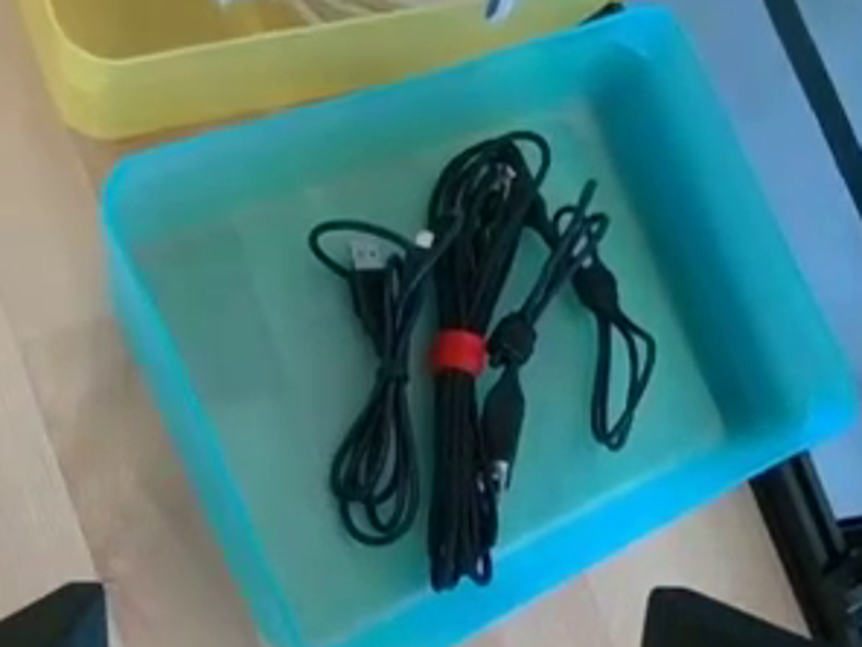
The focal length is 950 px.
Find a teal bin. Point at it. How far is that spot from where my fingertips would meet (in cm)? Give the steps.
Where the fingertips would meet: pixel (389, 628), depth ≈ 10.9 cm
Teal bin: pixel (251, 351), depth ≈ 36.7 cm
Forward = object depth - fingertip depth = 36.7 - 10.9 = 25.8 cm
Right of the fingertips ≈ -2.8 cm
Down from the fingertips ≈ -6.3 cm
Total distance = √(forward² + right² + down²) = √(25.8² + (-2.8)² + (-6.3)²) = 26.7 cm
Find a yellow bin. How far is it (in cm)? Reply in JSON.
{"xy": [161, 59], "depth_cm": 30.9}
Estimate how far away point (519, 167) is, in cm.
38.5
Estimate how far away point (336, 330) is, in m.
0.38
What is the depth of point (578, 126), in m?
0.41
